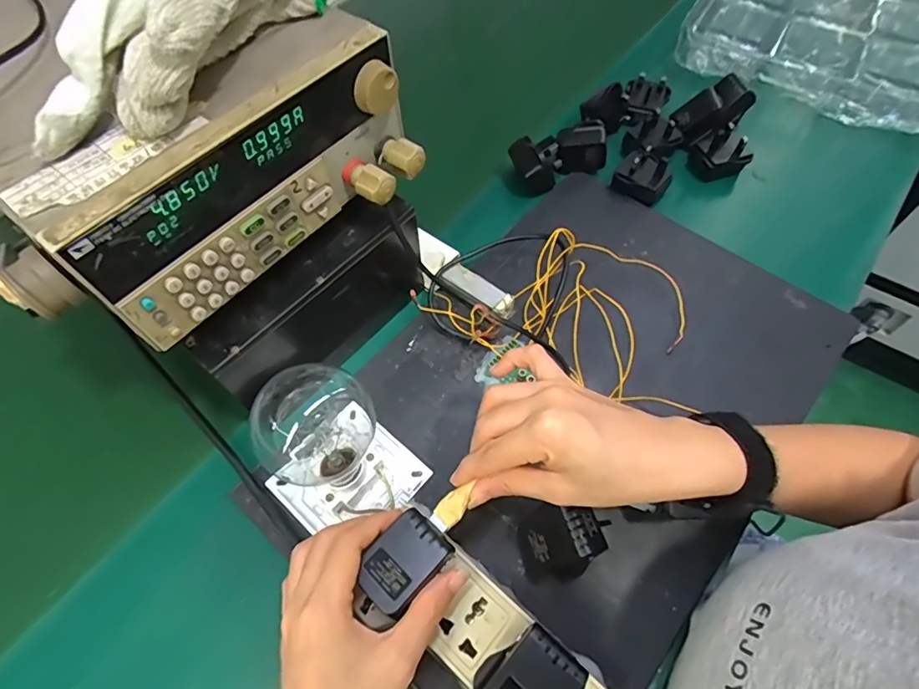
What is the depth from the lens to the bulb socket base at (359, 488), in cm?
36.7
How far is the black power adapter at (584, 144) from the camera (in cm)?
51.6
